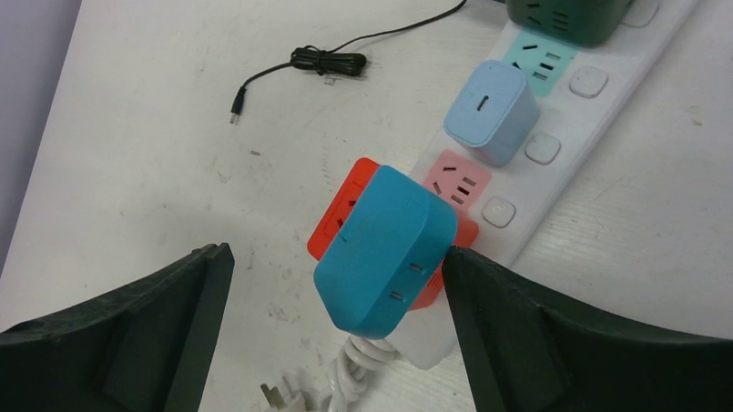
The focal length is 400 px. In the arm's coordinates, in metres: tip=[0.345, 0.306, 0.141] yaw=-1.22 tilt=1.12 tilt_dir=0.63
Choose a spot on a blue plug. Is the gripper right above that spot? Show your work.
Blue plug: pixel (393, 240)
Spot straight below the gripper: (350, 253)
Offset right in the picture: about 0.021 m
Offset up in the picture: about 0.004 m
Picture right, in the arm's axes = (cos(yaw), sin(yaw)) = (cos(-1.22), sin(-1.22)) = (0.344, -0.939)
Picture up, in the arm's axes = (-sin(yaw), cos(yaw)) = (0.939, 0.344)
Move = offset right * picture right + offset up * picture up = 0.021 * (0.344, -0.939) + 0.004 * (0.939, 0.344) = (0.011, -0.018) m
Target = tip + move = (0.345, 0.306) + (0.011, -0.018) = (0.356, 0.288) m
Length of the move = sqrt(0.011^2 + (-0.018)^2) = 0.021 m
Lined up (within 0.02 m)? 0.021 >= 0.02, so no
